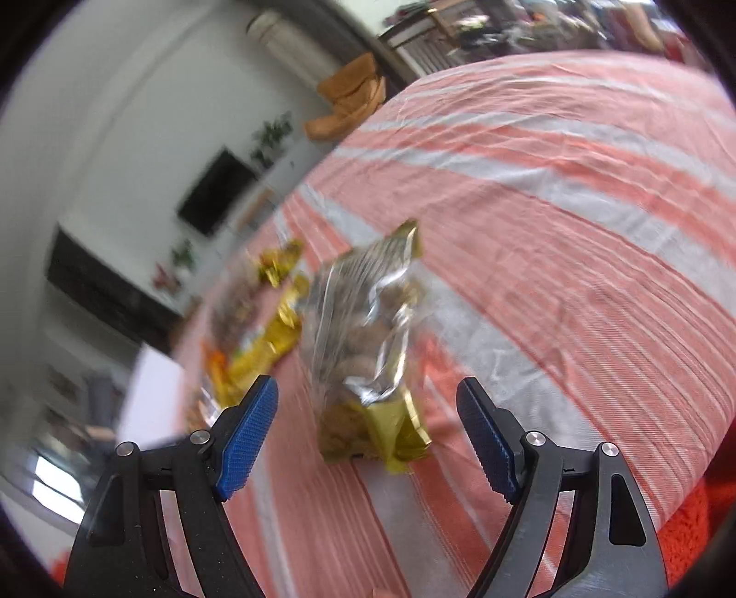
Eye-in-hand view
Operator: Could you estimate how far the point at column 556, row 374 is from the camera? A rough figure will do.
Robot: Around 10 centimeters
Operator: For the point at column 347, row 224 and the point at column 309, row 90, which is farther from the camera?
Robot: The point at column 309, row 90
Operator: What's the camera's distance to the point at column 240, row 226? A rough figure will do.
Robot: Around 262 centimeters
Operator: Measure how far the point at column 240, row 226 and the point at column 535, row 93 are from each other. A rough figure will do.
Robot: Around 288 centimeters
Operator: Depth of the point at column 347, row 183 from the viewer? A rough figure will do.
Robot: Around 40 centimeters
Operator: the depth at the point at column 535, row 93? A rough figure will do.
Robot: Around 21 centimeters
